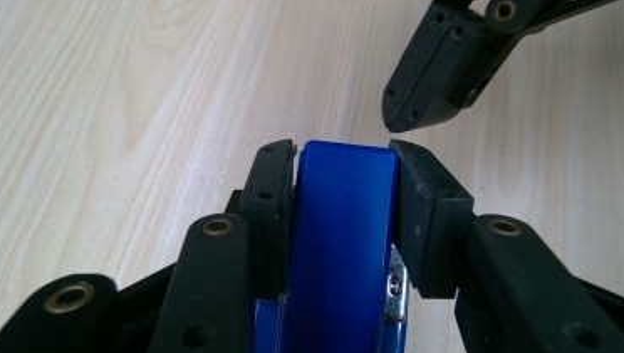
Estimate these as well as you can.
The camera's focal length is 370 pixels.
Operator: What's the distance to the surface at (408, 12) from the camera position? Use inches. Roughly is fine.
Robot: 8 inches.
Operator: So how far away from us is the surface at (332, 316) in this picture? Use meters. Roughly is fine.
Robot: 0.08 meters.
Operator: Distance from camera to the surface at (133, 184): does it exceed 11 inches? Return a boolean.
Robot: False
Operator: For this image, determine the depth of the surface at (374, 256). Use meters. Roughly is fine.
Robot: 0.08 meters.
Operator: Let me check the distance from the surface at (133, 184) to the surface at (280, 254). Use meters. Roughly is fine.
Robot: 0.13 meters.
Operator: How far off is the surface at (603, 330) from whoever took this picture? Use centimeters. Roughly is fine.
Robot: 5 centimeters.
